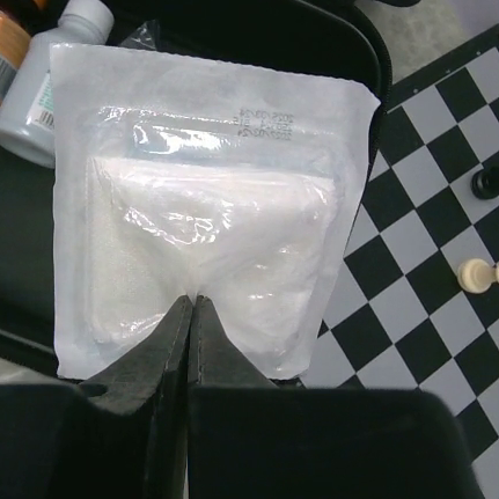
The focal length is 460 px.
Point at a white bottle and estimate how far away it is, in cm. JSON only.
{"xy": [22, 126], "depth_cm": 24.3}
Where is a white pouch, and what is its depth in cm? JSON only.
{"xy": [210, 180], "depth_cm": 12.9}
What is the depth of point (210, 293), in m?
0.140
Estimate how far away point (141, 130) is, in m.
0.127
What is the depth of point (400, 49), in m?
0.369
